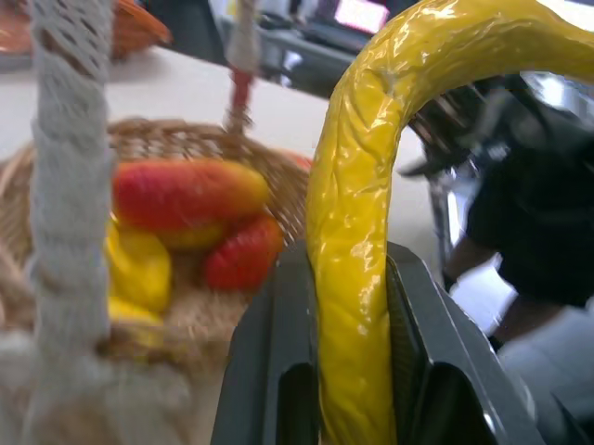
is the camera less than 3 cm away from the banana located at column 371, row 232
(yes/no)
no
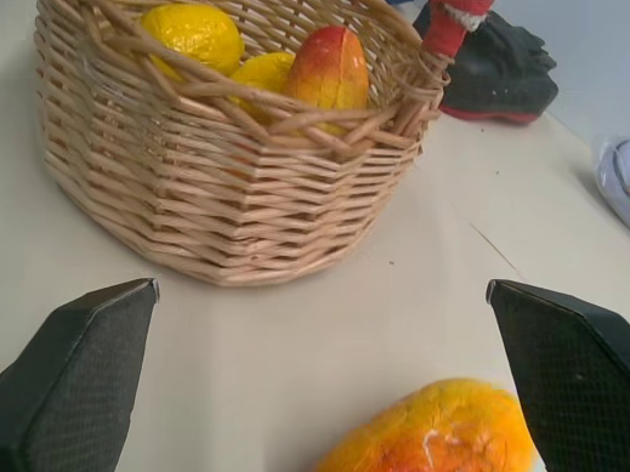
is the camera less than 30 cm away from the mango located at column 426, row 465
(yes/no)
yes
